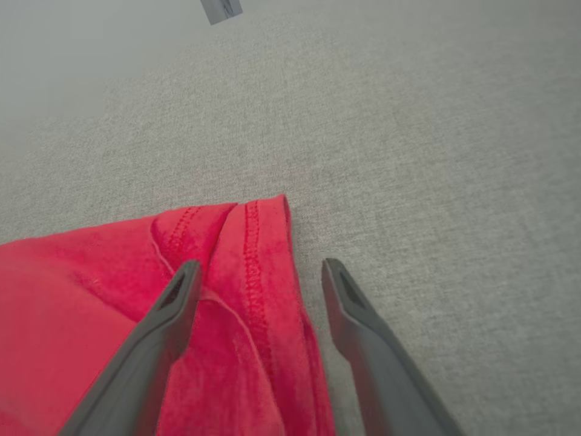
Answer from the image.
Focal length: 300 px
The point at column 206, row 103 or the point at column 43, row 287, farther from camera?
The point at column 206, row 103
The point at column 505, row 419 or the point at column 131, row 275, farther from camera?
The point at column 131, row 275
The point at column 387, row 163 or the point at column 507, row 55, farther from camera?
The point at column 507, row 55
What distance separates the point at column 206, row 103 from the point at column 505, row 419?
Approximately 21.4 centimetres
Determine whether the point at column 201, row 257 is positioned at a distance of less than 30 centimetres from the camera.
Yes
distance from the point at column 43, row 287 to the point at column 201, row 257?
Approximately 7.7 centimetres
